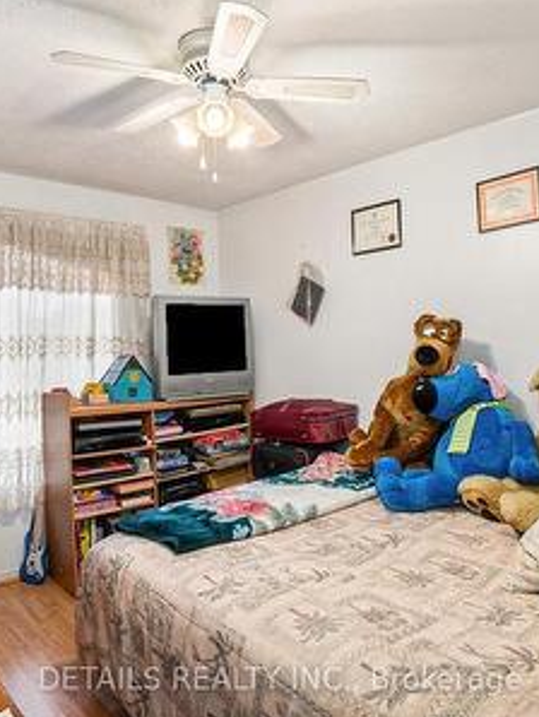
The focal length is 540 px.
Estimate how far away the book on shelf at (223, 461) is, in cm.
360.1
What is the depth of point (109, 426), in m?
3.146
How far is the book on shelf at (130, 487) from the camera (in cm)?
319.7
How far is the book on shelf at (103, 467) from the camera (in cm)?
312.7
